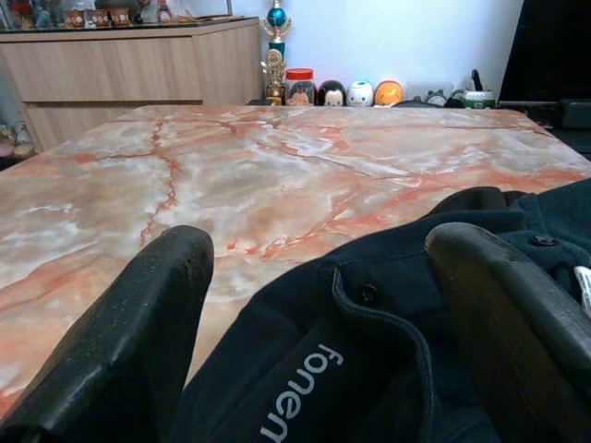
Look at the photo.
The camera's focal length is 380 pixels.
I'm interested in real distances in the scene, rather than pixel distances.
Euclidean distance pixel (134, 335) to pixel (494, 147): 64.6cm.
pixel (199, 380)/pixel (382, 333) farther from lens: Pixel (199, 380).
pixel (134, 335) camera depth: 6.0cm.
